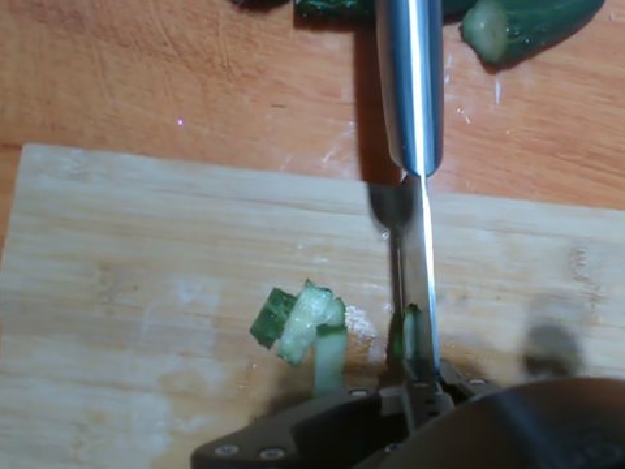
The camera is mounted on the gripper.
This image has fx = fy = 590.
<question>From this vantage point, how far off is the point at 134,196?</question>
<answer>About 29.1 centimetres.</answer>
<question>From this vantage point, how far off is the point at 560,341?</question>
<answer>About 27.1 centimetres.</answer>
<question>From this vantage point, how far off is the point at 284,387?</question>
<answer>About 27.5 centimetres.</answer>
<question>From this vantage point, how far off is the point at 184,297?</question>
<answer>About 28.3 centimetres.</answer>
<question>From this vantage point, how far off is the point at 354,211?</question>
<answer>About 28.4 centimetres.</answer>
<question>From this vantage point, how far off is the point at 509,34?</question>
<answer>About 27.9 centimetres.</answer>
